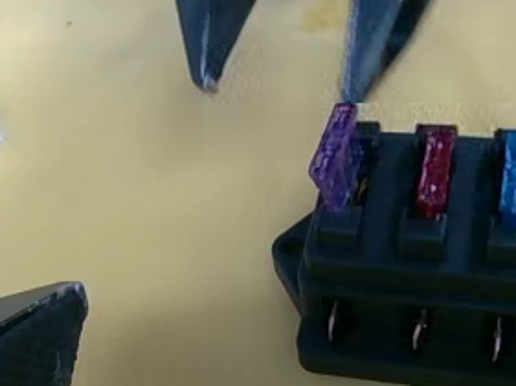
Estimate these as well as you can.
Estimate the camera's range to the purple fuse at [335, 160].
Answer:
13.5 cm
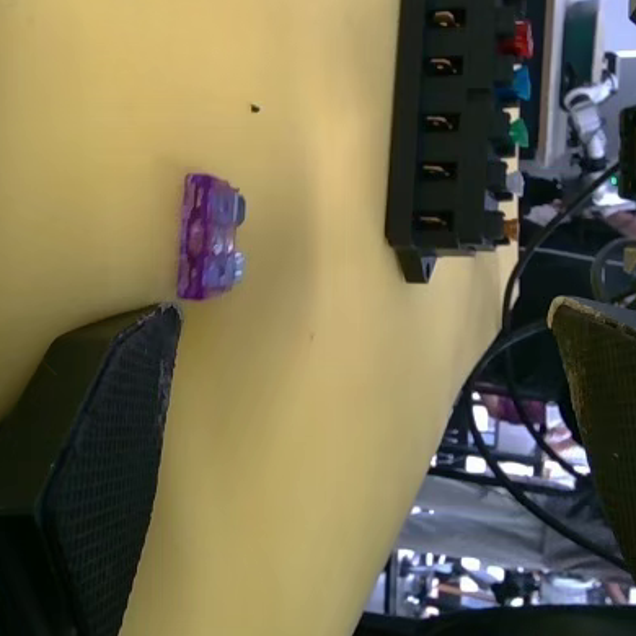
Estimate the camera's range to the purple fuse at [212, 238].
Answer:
10.2 cm
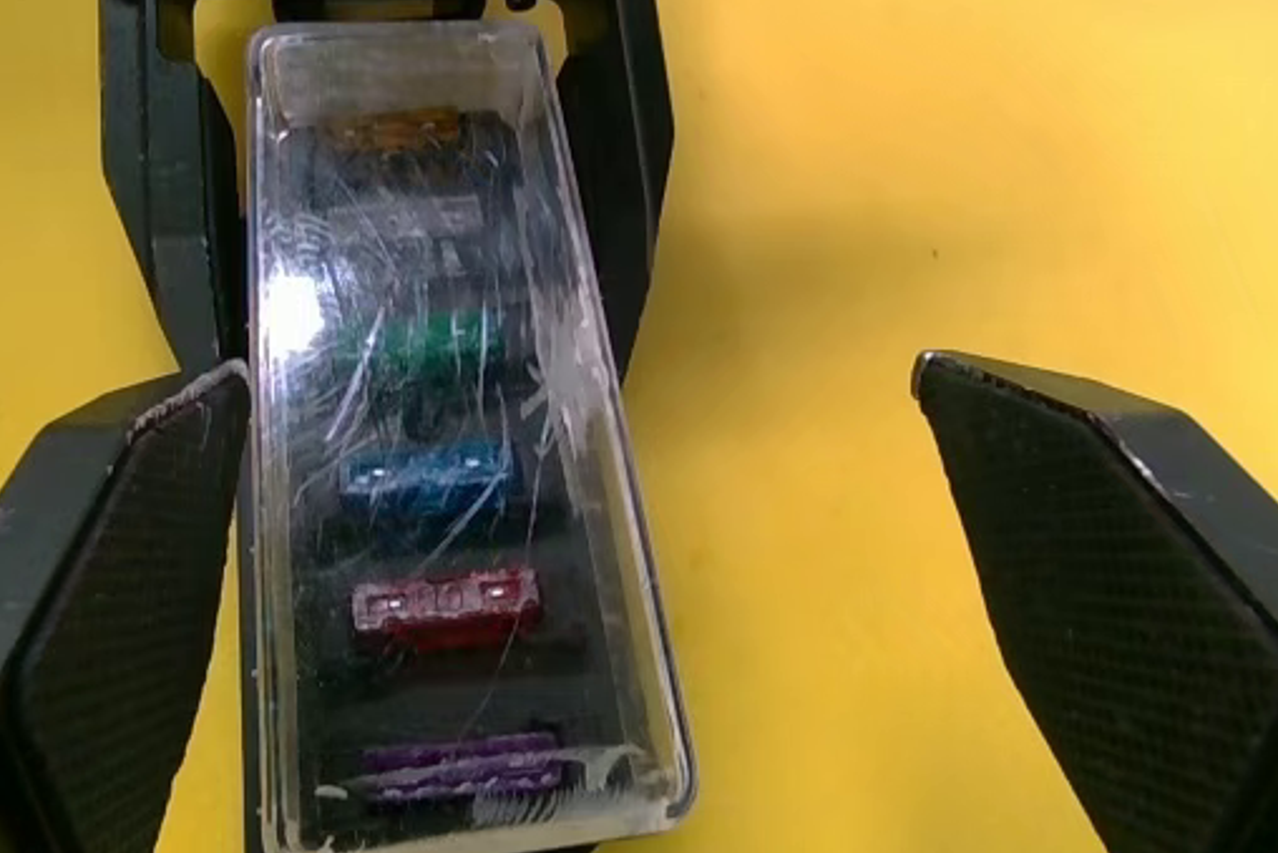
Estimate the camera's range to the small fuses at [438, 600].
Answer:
10.9 cm
